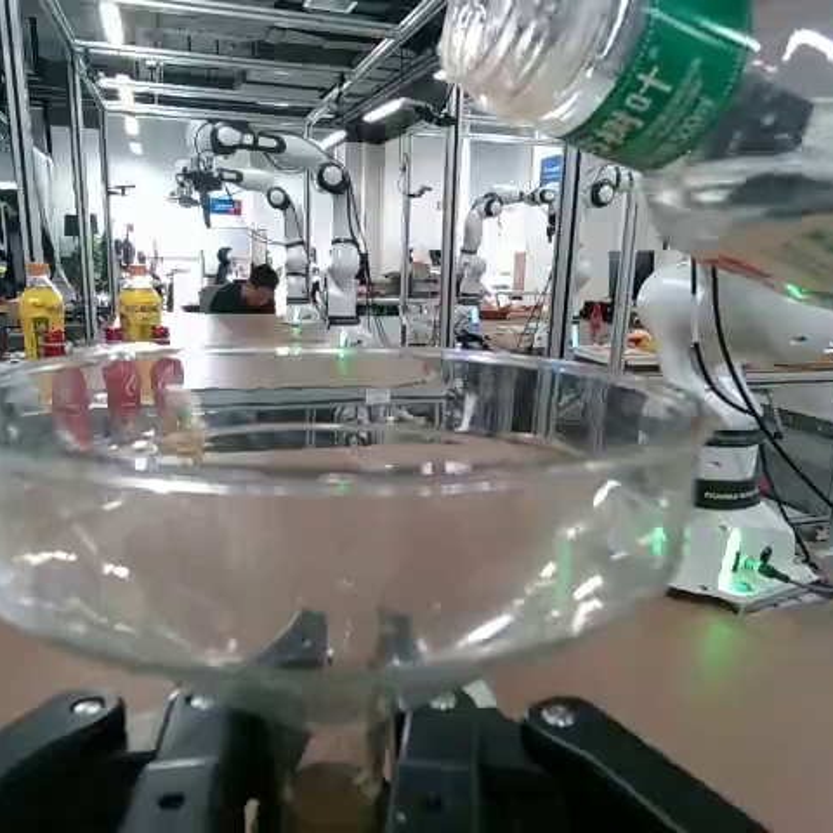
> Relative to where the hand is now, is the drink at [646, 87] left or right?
right
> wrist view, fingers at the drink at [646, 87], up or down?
up
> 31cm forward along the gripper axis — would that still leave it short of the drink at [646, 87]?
no
